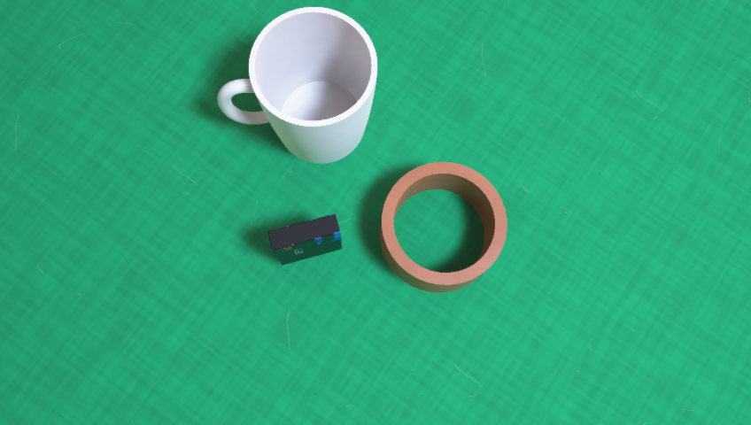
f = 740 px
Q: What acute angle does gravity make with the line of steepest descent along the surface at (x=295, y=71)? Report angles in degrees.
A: 5
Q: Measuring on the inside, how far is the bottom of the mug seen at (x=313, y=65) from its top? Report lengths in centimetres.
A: 10.6
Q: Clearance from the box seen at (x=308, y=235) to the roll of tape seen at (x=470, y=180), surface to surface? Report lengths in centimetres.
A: 3.1
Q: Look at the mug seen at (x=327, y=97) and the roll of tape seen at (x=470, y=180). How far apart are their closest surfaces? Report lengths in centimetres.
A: 4.7
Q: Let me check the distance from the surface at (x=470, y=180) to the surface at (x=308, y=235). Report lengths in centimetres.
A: 13.1
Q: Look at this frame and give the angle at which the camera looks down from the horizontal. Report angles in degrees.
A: 77
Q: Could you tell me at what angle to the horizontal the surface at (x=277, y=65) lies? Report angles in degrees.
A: 86
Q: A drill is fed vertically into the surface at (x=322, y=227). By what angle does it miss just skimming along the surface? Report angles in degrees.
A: 90
